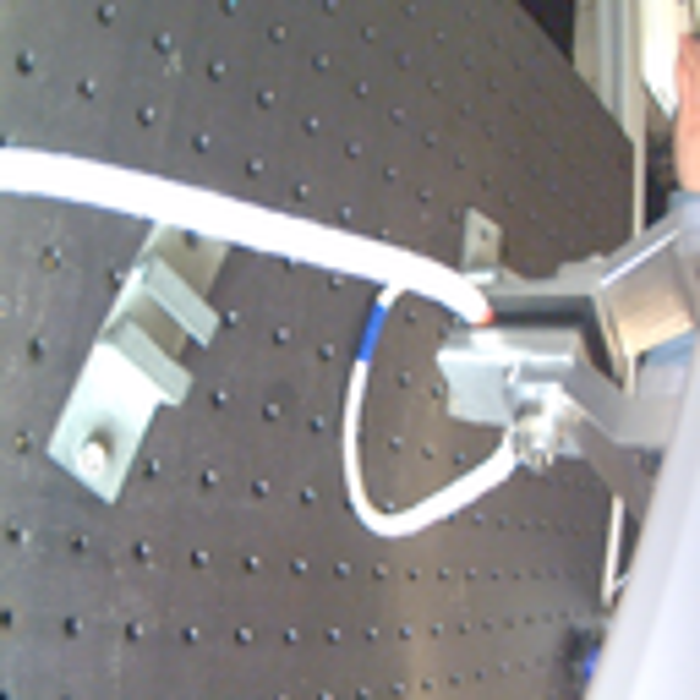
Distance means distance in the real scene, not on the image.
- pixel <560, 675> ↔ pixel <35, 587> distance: 0.379 metres.
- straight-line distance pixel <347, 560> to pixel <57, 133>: 0.191 metres.
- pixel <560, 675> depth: 0.402 metres.
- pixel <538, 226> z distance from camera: 0.371 metres.
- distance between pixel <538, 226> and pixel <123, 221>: 0.273 metres.
